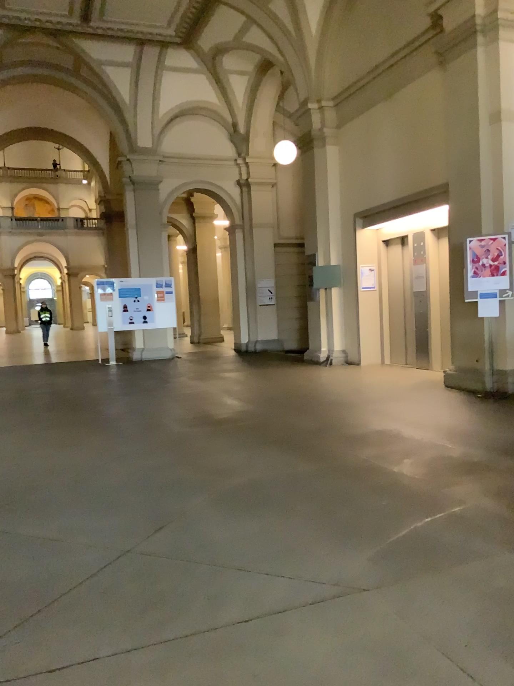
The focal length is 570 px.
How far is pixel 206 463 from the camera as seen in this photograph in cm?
414

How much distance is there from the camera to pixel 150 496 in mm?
3469

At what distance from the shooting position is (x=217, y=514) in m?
3.11

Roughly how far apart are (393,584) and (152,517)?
1401 millimetres

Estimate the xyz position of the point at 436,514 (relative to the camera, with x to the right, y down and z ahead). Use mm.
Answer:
(932, 924, 2932)

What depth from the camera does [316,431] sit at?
4941 mm

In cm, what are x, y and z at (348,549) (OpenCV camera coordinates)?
(42, 97, 259)

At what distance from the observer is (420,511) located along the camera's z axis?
298cm

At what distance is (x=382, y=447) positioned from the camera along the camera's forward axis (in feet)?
14.1

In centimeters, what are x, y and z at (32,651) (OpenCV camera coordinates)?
(-76, 107, 192)

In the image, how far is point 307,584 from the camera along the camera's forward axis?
2.29 metres

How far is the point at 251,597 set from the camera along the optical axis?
220cm

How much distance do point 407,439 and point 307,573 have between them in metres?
2.34

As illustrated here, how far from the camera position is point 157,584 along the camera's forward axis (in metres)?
2.34

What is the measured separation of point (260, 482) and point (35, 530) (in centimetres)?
136

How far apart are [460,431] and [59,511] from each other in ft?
10.3
